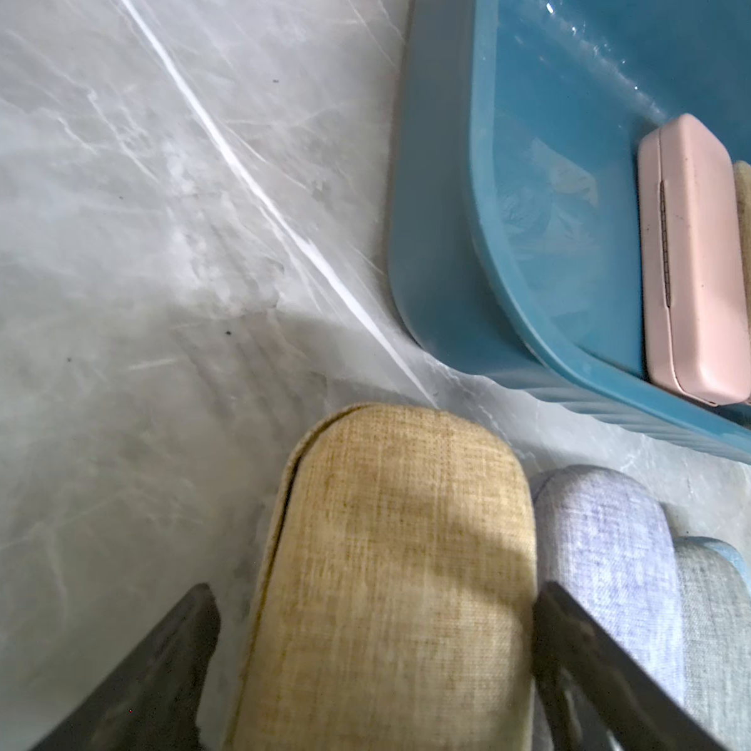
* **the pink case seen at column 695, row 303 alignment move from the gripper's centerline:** right 18 cm and up 1 cm
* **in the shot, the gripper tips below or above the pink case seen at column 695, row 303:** below
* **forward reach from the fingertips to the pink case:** 16 cm
